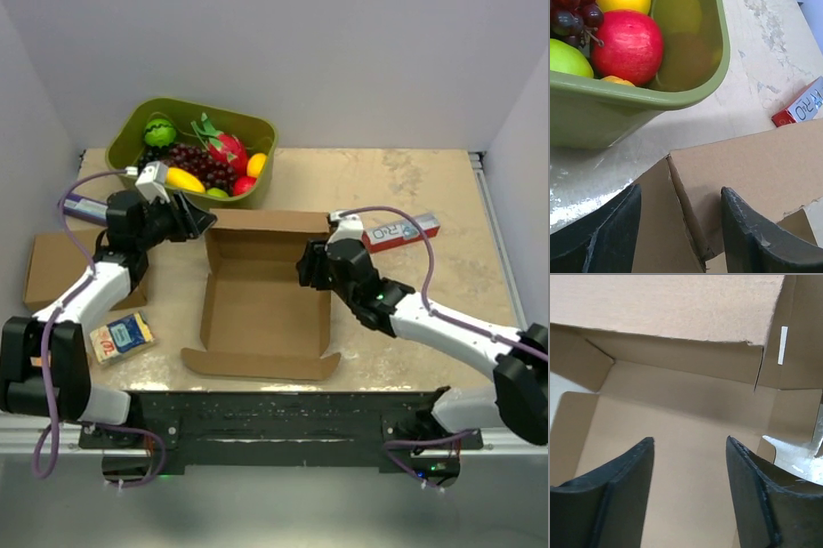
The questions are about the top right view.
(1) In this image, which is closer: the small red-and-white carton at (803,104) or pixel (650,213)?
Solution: pixel (650,213)
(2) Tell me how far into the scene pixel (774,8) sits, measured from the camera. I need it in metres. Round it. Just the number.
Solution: 0.68
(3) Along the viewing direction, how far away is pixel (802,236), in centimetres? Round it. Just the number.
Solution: 41
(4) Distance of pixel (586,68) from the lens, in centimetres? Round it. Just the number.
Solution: 25
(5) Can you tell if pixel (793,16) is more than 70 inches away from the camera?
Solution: no
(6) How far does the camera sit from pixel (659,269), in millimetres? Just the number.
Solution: 172
